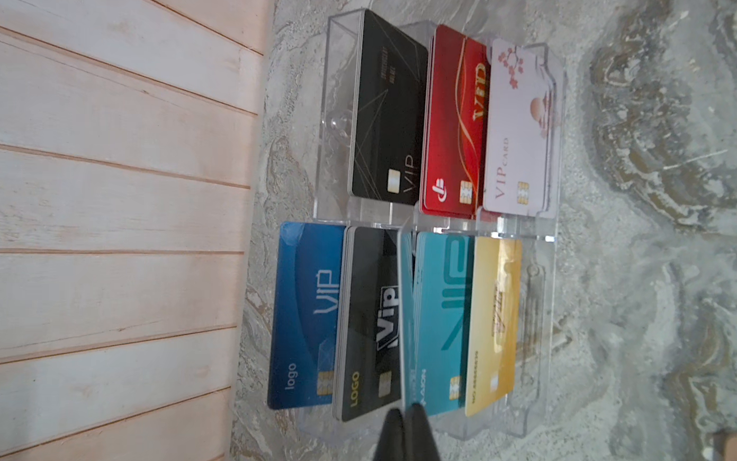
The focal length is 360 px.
Pixel (1, 232) nearer to the lens than pixel (686, 180)? Write 1 for yes and 0 for no.
0
How far away does pixel (446, 38) sit from the point where this was shot? Use a full sentence.
As far as I can tell, pixel (446, 38) is 176 mm from the camera.
distance from camera to pixel (551, 448)? Use a full sentence.
From where the picture was taken, pixel (551, 448) is about 202 mm away.
